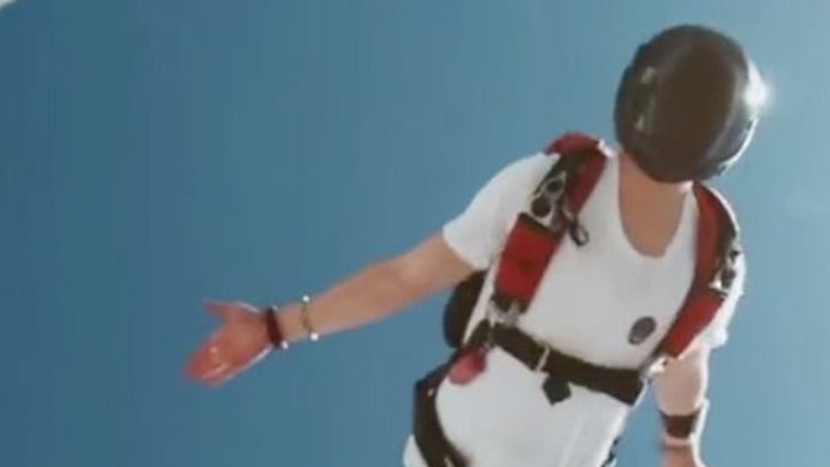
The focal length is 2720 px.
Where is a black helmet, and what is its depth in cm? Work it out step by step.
Pixel: (687, 104)
Edge pixels: (657, 179), (717, 31)
Span in the image = √((717 − 657)² + (179 − 31)²) = 160 px
True span ≈ 27.0 cm
Distance = focal length × true span / span in the image = 2720 × 27.0 / 160 = 459.0 cm
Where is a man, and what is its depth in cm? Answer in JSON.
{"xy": [550, 340], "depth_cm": 495.0}
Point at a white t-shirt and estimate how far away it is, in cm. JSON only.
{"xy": [571, 324], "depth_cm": 492.2}
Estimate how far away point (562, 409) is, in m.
5.034
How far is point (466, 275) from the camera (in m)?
4.979
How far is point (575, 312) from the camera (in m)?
4.900
